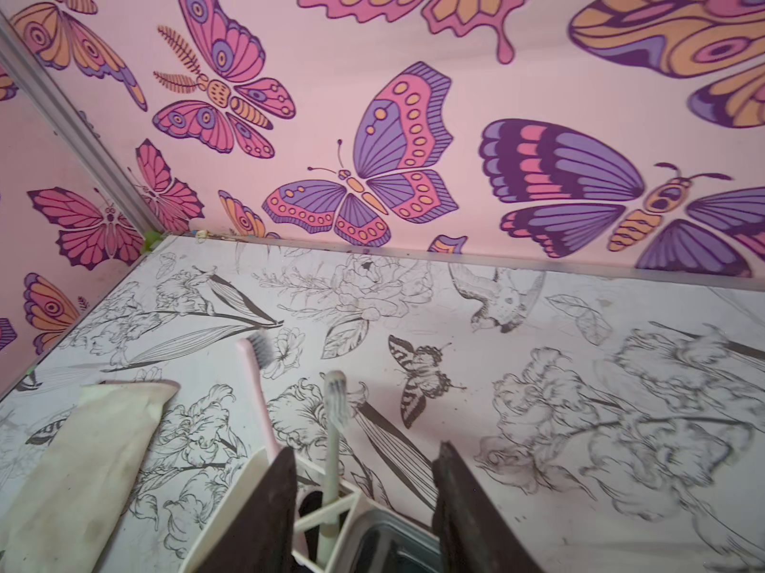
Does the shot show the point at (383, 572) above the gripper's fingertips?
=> No.
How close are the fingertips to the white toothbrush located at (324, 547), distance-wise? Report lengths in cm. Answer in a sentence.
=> The fingertips are 10.0 cm from the white toothbrush located at (324, 547).
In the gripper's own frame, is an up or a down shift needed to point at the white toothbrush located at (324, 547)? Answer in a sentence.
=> In the tool frame, the vertical direction toward the white toothbrush located at (324, 547) is down.
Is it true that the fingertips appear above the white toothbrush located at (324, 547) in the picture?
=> Yes.
